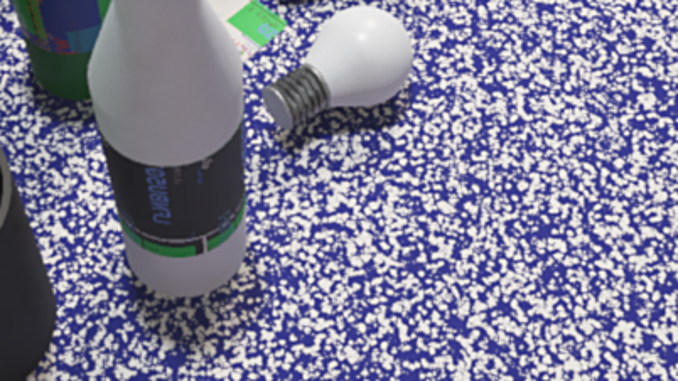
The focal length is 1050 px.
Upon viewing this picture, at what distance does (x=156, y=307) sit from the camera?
1.641 feet

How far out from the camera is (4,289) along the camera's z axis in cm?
41.5

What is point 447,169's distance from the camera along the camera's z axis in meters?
0.552

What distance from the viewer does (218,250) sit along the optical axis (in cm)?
47.7

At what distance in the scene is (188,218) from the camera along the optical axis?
0.442 meters

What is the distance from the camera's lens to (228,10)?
59.9 centimetres

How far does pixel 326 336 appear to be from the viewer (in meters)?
0.498
